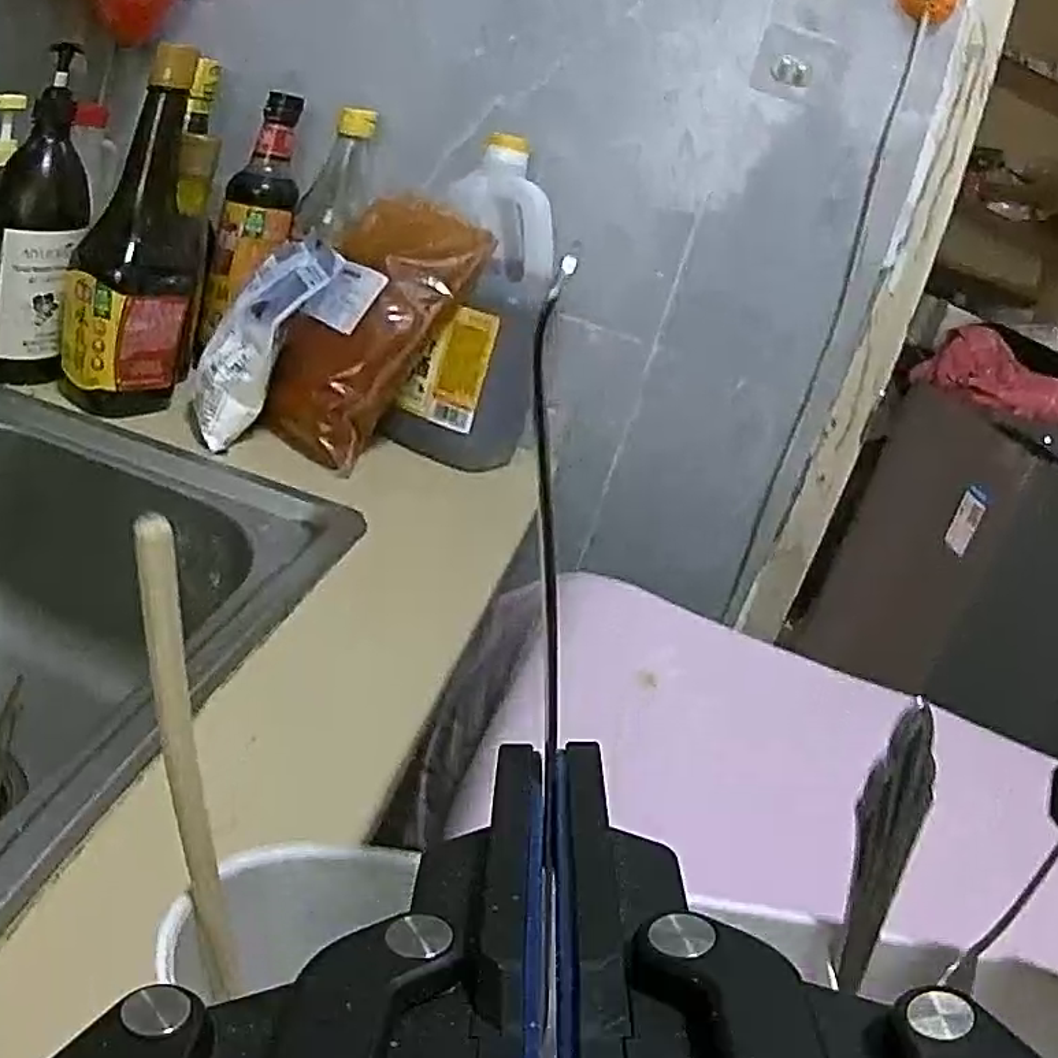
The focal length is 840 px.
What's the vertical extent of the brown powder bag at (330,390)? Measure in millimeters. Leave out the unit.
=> 170
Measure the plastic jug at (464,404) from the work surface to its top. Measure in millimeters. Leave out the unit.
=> 210
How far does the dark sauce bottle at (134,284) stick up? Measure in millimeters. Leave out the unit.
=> 198
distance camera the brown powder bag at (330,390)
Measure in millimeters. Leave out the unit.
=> 565
